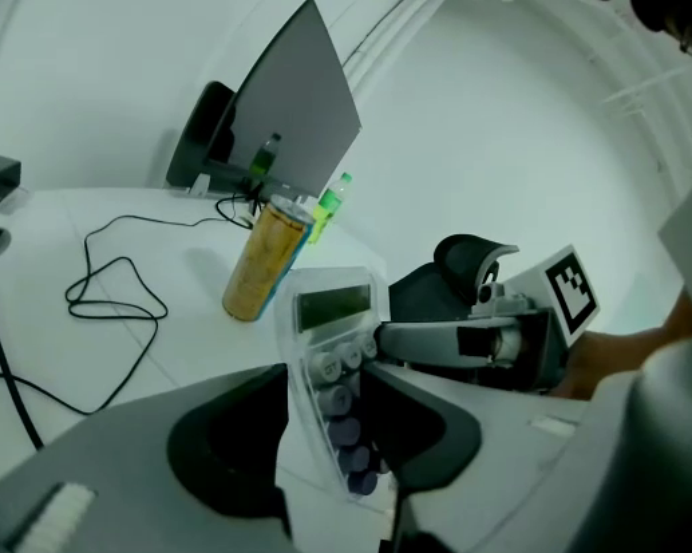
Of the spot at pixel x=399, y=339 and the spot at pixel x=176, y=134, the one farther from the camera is the spot at pixel x=176, y=134.
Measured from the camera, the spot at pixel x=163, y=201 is 30 centimetres away.
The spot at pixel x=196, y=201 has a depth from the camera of 38 centimetres.
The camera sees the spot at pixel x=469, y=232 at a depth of 119 centimetres.
